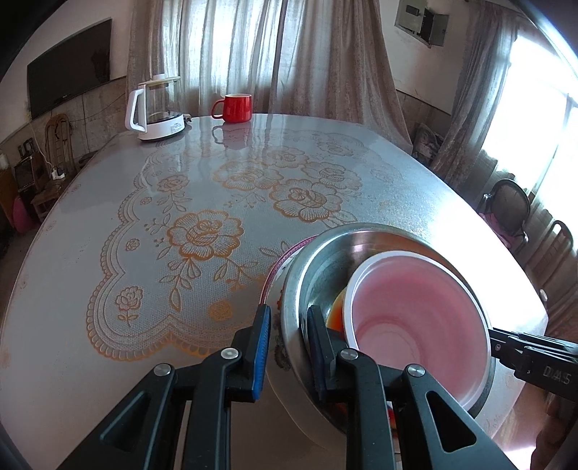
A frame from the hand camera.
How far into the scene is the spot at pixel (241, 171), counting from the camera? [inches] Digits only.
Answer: 14.1
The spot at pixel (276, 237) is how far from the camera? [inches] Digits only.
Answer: 10.2
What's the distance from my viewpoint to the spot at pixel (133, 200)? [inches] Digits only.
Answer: 10.9
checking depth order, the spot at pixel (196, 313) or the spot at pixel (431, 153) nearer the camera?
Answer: spot at pixel (196, 313)
